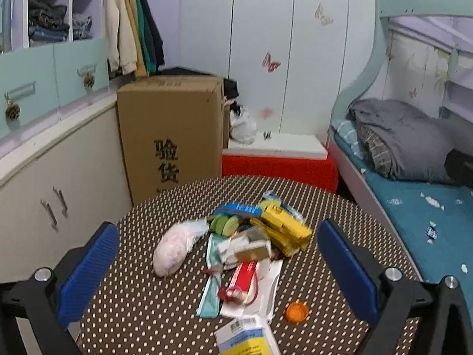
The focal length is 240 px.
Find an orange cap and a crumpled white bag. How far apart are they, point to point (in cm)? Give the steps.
Orange cap: at (296, 311), depth ≈ 27.1 cm
Crumpled white bag: at (174, 248), depth ≈ 32.0 cm
Offset across the image ≈ 19.2 cm
Depth offset = 32.0 - 27.1 = 4.9 cm
Distance = sqrt(offset across the image^2 + depth offset^2) = sqrt(19.2^2 + 4.9^2) = 19.8 cm
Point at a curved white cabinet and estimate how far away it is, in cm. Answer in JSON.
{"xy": [18, 206], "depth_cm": 47.6}
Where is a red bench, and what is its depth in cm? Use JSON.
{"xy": [278, 163], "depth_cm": 143.9}
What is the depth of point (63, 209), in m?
0.680
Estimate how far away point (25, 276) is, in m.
0.457
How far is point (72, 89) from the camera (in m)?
0.812
